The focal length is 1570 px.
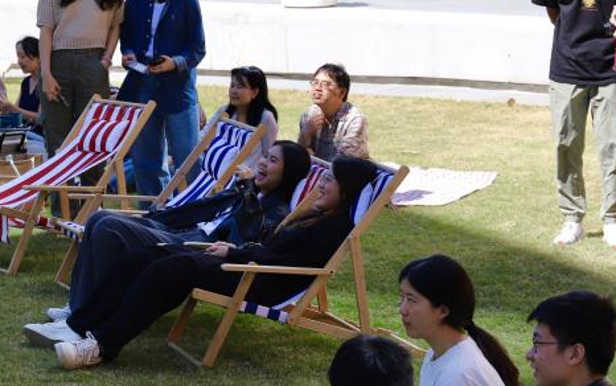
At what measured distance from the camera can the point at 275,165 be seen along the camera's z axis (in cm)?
707

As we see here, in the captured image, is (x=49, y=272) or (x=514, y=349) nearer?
(x=514, y=349)

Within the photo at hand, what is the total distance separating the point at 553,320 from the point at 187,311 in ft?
10.3

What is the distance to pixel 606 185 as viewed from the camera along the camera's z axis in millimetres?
8362

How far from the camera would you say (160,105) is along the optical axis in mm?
9063

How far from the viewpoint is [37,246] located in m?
8.74

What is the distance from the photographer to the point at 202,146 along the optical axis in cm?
832

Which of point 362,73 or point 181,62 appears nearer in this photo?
point 181,62

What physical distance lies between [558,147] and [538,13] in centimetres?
584

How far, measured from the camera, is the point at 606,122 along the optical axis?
8248 mm

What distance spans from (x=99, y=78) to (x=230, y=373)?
329 centimetres

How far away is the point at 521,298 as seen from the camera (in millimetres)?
7549

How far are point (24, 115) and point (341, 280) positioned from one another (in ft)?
10.1

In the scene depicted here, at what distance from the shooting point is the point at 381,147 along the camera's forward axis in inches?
450

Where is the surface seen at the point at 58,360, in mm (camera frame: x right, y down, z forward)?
(-1024, 687, 6466)

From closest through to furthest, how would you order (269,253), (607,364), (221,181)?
(607,364), (269,253), (221,181)

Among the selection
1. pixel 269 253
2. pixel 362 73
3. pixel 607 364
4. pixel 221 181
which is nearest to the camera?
pixel 607 364

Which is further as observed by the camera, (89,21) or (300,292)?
(89,21)

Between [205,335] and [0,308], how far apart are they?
1.06m

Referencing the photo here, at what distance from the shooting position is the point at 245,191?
287 inches

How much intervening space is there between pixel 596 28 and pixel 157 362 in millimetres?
3033

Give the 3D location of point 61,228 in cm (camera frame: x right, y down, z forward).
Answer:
(-123, 17, 786)

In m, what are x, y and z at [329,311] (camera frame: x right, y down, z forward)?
(0.10, 0.55, 7.29)
